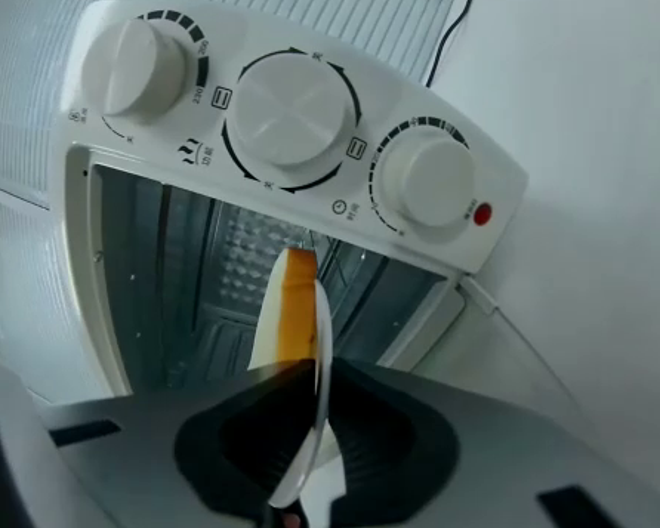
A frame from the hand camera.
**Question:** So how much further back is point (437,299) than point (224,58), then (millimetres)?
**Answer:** Something like 100 mm.

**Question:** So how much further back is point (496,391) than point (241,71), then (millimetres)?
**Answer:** Something like 49 mm.

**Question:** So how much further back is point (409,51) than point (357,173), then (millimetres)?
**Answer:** Something like 181 mm.

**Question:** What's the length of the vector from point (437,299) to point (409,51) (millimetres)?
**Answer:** Around 431 mm.

